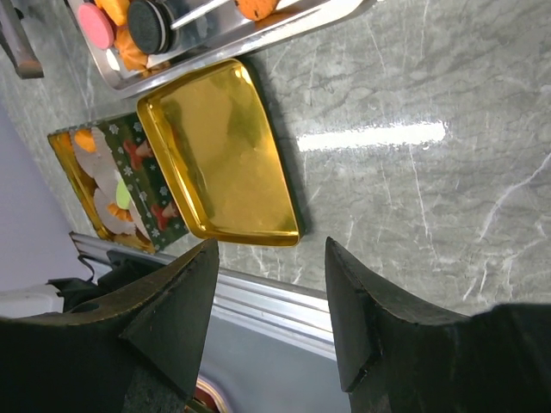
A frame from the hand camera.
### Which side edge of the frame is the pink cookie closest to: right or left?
left

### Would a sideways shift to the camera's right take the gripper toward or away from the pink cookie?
away from

